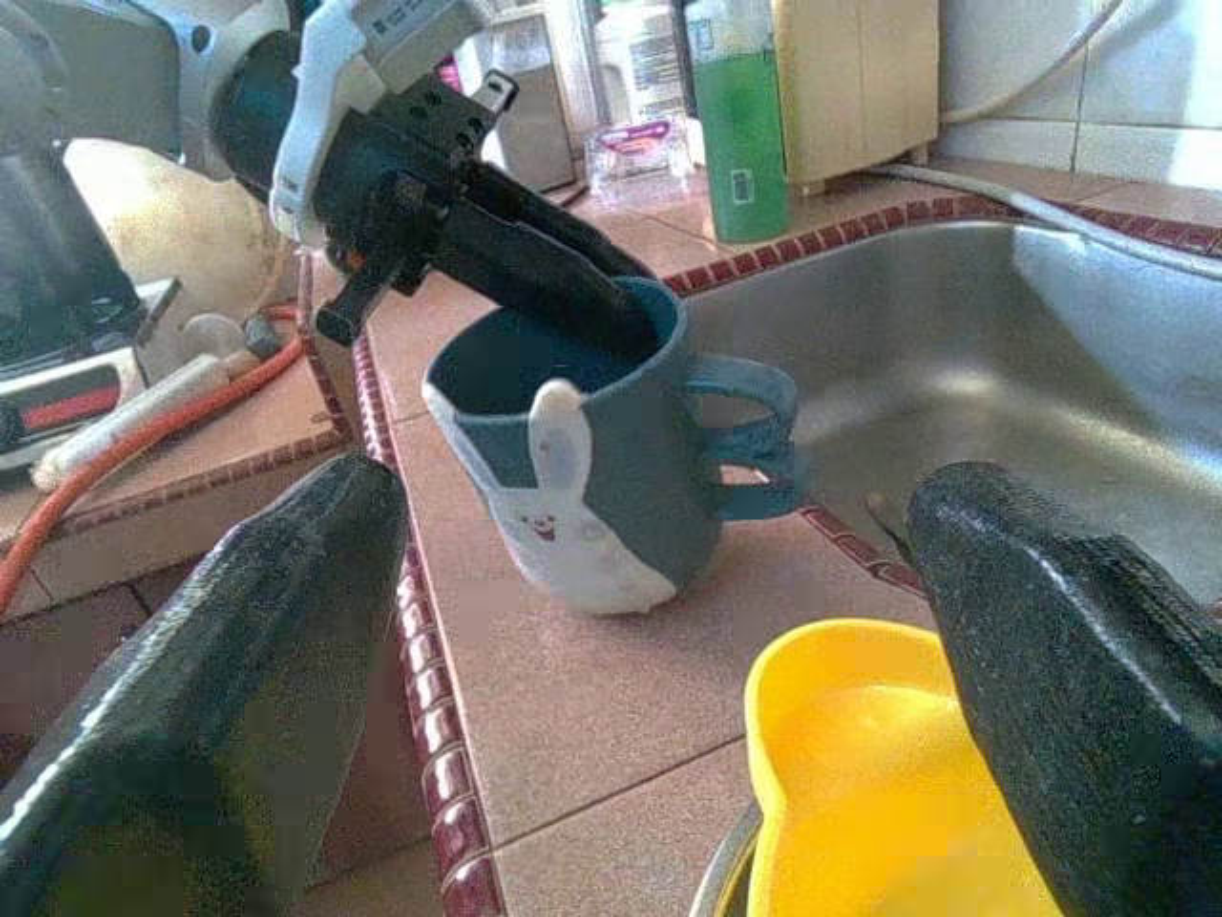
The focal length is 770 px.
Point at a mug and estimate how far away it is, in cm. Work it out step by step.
Pixel: (587, 457)
Edge pixels: (488, 507), (748, 361)
Size in pixels = √((748 − 488)² + (507 − 361)²) = 298 px
Real size ≈ 8.6 cm
Depth = focal length × real size ÷ size in pixels = 770 × 8.6 ÷ 298 = 22.2 cm
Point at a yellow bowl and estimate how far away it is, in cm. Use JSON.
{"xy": [888, 822], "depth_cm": 14.0}
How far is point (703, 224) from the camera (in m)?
0.664
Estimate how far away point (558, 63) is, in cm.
87.6
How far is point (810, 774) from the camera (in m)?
0.142
